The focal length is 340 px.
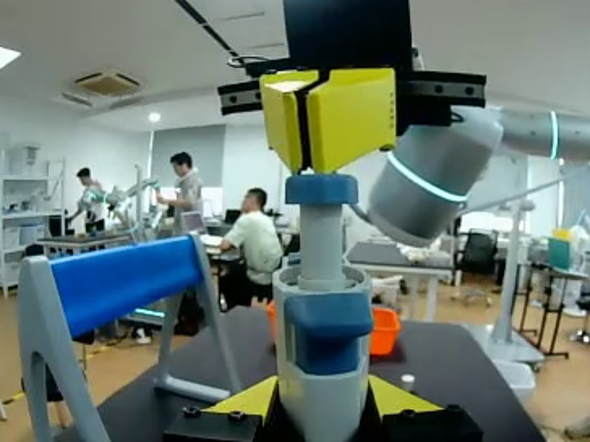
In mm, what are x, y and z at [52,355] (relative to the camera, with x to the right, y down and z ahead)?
(-193, 99, 206)

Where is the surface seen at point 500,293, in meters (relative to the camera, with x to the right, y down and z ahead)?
(2.949, 1.010, 4.257)

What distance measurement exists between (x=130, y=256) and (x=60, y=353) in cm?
14.6

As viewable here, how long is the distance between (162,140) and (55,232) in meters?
2.774

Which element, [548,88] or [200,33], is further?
[548,88]

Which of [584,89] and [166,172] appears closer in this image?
[584,89]

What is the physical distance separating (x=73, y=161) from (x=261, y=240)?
3923 mm

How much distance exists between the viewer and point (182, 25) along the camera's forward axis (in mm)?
2534

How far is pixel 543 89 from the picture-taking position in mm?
3058

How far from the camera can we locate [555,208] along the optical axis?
4911 millimetres

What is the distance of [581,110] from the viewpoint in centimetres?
325.9

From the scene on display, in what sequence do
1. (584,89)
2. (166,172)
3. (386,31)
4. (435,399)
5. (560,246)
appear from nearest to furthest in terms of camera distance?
1. (386,31)
2. (435,399)
3. (560,246)
4. (584,89)
5. (166,172)

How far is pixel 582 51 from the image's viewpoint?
6.389 ft

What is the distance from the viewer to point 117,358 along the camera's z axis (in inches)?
82.12

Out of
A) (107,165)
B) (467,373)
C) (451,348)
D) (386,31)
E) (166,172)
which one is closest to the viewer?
(386,31)

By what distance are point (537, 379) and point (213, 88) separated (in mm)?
4675

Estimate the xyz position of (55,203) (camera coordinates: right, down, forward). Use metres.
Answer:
(-3.539, -0.344, 4.202)

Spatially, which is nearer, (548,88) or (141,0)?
(141,0)

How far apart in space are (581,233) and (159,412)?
15.601ft

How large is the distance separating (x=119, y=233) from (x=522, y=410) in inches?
138.78

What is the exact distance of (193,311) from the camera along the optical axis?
296.4cm

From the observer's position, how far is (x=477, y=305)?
12.173 ft

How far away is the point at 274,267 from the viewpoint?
2.721 m
